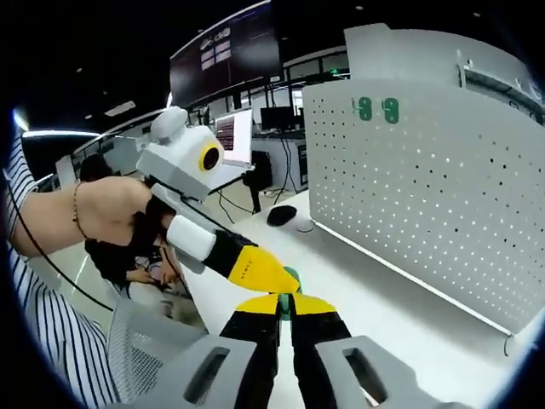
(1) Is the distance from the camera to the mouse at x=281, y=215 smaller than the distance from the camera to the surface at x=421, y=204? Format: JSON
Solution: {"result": false}
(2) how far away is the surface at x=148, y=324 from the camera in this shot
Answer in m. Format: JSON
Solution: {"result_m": 0.175}
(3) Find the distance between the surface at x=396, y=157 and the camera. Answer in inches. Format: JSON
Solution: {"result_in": 10.0}
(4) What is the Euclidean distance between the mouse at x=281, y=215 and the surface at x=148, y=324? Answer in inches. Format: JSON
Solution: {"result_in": 18.4}
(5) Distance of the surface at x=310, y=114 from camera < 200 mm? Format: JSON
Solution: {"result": false}
